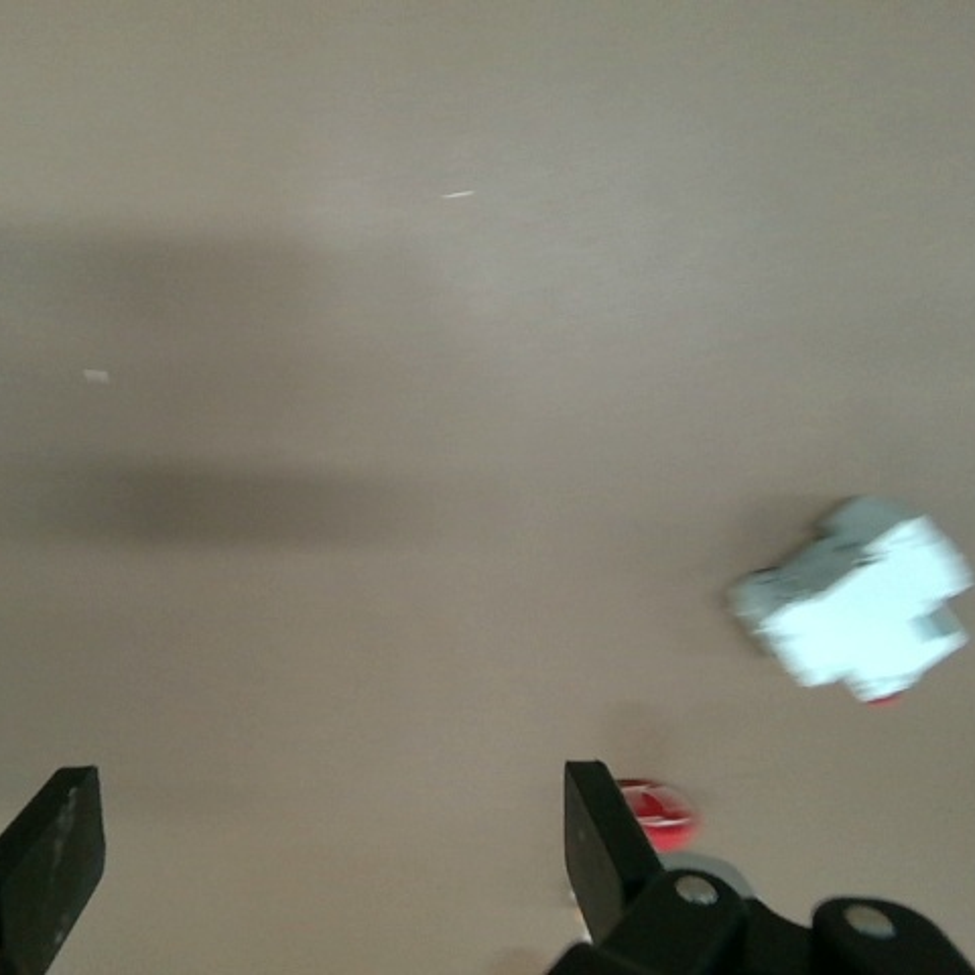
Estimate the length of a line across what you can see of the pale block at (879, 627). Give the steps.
Actual size ≈ 7.5 cm
Opposite edges: (811, 537), (919, 680)
Apparent size = √((919 - 811)² + (680 - 537)²) = 179 px
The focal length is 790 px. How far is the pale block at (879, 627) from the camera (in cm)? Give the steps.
Depth = focal length × actual size / apparent size = 790 × 7.5 / 179 = 33.1 cm
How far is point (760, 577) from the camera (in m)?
0.360
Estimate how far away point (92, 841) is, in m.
0.145
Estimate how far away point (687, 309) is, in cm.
33.0
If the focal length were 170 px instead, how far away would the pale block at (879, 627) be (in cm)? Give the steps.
Depth = focal length × actual size / apparent size = 170 × 7.5 / 179 = 7.1 cm
